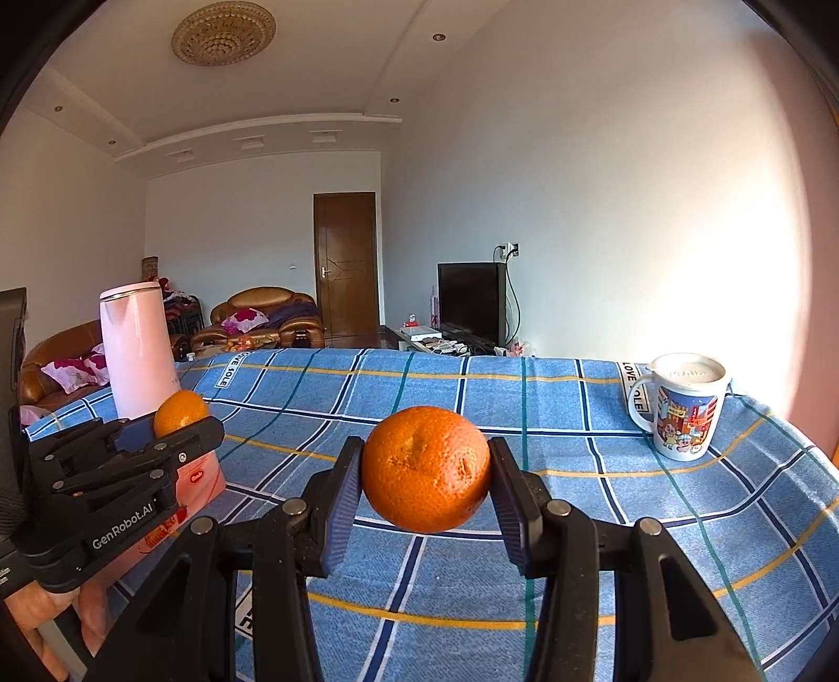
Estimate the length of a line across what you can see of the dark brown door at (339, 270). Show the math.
Actual size ≈ 87.0 cm
Opposite edges: (315, 271), (377, 269)
Apparent size = √((377 − 315)² + (271 − 269)²) = 62 px
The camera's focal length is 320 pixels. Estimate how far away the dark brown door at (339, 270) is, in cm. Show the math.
Distance from the camera = focal length × actual size / apparent size = 320 × 87.0 / 62 = 449.0 cm
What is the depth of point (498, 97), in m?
1.415
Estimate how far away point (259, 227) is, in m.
3.620
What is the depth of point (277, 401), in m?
0.423
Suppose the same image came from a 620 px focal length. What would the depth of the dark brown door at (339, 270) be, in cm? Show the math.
Distance from the camera = focal length × actual size / apparent size = 620 × 87.0 / 62 = 870.0 cm
